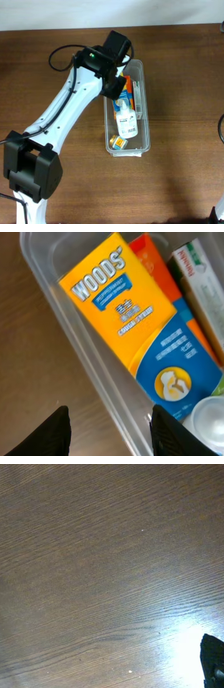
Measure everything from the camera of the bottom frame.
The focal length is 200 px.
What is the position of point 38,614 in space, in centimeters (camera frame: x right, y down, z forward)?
(-11.6, 6.1, 30.9)

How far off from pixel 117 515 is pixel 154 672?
0.845ft

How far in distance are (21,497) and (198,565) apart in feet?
0.916

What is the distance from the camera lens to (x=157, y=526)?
0.301 metres

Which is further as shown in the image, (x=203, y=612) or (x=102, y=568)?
(x=203, y=612)

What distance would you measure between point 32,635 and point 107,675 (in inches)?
5.53

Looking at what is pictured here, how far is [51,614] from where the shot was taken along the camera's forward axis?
0.310m

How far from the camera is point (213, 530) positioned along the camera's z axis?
309 mm

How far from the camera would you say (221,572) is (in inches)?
12.63

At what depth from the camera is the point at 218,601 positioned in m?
0.328

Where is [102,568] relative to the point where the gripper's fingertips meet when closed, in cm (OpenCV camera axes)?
(-0.4, -4.6, 21.0)

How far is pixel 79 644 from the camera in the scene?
0.323 meters

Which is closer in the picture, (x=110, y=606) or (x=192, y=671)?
(x=110, y=606)

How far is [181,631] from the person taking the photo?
1.091 ft

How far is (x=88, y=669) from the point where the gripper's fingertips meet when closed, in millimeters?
268

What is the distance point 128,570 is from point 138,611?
6.8 centimetres

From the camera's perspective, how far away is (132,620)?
0.323m

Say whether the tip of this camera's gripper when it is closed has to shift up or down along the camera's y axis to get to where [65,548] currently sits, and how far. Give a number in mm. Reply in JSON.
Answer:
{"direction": "up", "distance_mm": 76}

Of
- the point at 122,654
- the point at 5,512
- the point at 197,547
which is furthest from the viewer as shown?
the point at 122,654

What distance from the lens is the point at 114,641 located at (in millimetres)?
327

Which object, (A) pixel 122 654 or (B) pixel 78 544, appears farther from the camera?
(A) pixel 122 654

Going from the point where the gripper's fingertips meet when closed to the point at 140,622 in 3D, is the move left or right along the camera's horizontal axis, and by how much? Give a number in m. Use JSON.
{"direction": "right", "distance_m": 0.056}

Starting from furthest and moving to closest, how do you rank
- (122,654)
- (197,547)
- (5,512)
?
1. (122,654)
2. (197,547)
3. (5,512)

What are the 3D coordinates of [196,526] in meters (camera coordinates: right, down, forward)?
(0.120, -0.071, 0.306)

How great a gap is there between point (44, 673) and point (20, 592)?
143 mm

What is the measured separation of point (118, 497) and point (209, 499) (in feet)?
0.417

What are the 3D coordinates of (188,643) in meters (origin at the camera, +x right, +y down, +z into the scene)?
(0.121, 0.109, 0.337)
